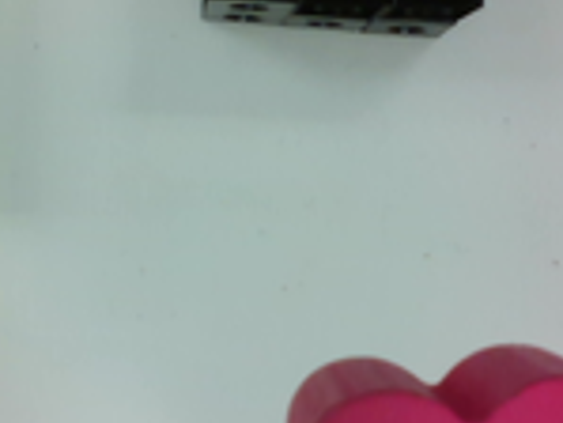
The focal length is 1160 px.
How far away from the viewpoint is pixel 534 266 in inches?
11.31

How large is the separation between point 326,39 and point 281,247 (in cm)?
5.1

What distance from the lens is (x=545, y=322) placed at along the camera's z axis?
288mm

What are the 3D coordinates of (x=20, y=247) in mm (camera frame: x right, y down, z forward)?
(-63, 9, 275)

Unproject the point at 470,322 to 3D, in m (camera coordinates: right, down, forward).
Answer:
(0.046, 0.027, 0.286)

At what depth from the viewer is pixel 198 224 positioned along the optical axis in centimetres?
27.9

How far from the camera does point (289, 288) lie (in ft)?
0.924

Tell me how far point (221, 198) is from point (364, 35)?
0.171 ft

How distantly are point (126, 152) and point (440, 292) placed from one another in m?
0.083

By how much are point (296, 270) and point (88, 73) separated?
0.069m

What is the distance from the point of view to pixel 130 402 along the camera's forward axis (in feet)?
0.914

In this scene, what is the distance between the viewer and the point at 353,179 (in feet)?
0.926

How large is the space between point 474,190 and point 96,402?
10.5 centimetres

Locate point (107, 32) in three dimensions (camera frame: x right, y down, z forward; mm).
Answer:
(-41, -43, 275)

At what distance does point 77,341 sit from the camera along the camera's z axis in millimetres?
277

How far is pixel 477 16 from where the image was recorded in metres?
0.284

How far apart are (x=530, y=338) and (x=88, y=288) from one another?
10.8 centimetres

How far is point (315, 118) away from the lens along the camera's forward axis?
0.921 ft
